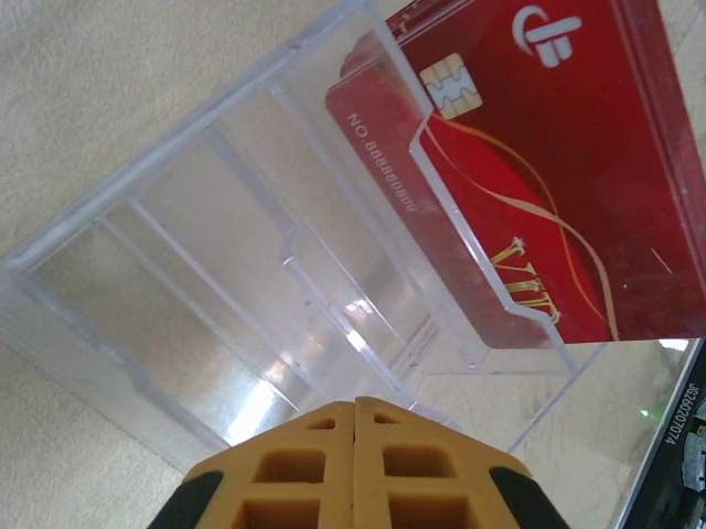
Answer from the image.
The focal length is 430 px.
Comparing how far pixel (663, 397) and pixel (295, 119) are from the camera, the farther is pixel (663, 397).
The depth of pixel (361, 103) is 3.6 in.
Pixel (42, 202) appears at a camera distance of 3.8 in.
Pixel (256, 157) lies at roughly 4.7 in from the camera.
